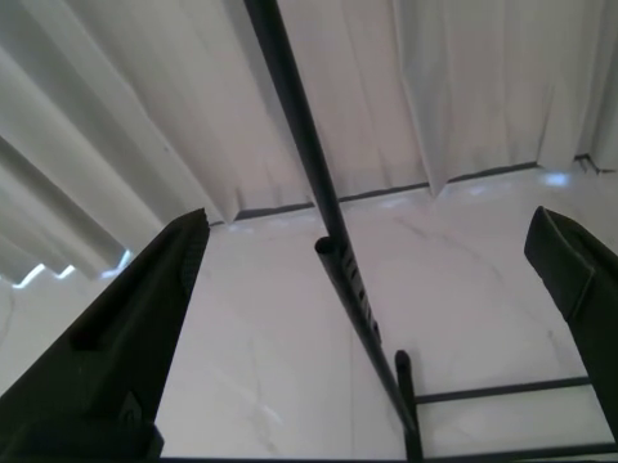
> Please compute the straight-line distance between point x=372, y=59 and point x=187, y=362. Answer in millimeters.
994
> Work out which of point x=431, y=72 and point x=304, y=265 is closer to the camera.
point x=431, y=72
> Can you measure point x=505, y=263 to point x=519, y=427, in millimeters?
441
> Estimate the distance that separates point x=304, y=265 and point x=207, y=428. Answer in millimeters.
538
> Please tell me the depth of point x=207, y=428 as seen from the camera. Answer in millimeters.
1116
